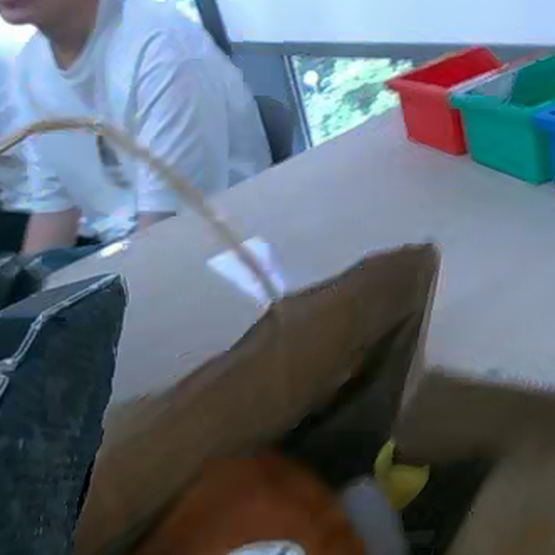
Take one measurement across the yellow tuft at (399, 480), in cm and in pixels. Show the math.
True size ~ 2.1 cm
Edges: (373, 463), (418, 492)
Size in pixels = sqrt((418 - 373)**2 + (492 - 463)**2) = 54 px
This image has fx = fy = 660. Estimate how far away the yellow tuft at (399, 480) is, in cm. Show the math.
Depth = focal length * true size / size in pixels = 660 * 2.1 / 54 = 25.7 cm
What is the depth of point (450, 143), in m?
0.70
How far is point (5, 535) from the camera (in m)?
0.06
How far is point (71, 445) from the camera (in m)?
0.08
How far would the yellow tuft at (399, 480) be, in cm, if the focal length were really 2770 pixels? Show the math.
Depth = focal length * true size / size in pixels = 2770 * 2.1 / 54 = 107.7 cm
